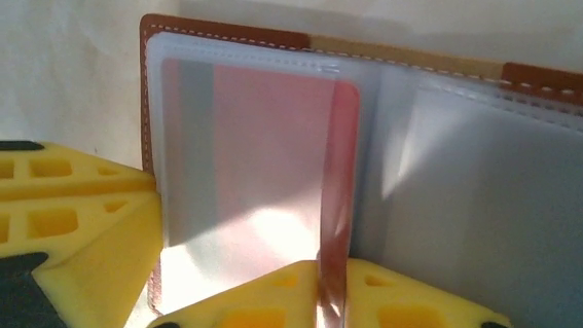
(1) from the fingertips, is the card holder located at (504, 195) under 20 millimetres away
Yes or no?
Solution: no
